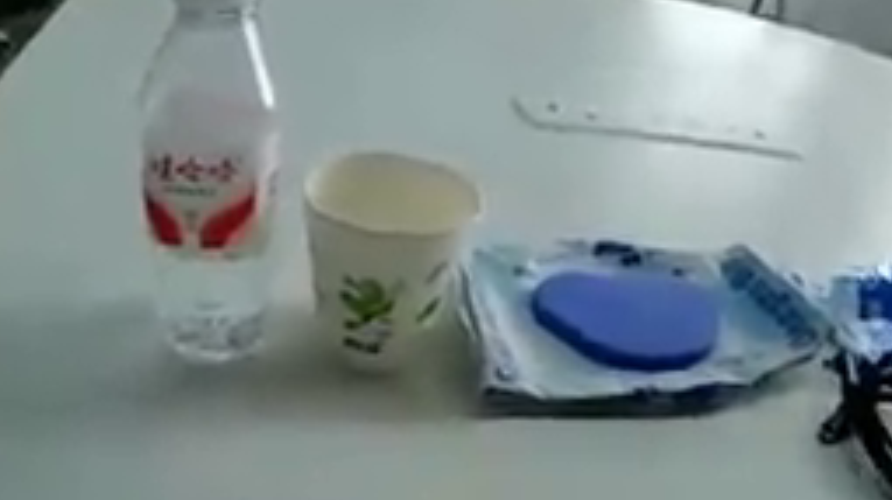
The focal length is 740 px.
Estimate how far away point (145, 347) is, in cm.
30.8
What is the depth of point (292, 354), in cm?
32.7
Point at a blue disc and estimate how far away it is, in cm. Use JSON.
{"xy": [634, 323], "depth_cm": 37.9}
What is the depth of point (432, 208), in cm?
32.9
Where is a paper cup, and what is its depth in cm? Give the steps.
Location: (379, 316)
Edges: (391, 155), (391, 368)
Span in the image = 368 - 155 = 213 px
Physical span ≈ 9.5 cm
Depth = focal length * physical span / span in the image = 740 * 9.5 / 213 = 33.0 cm
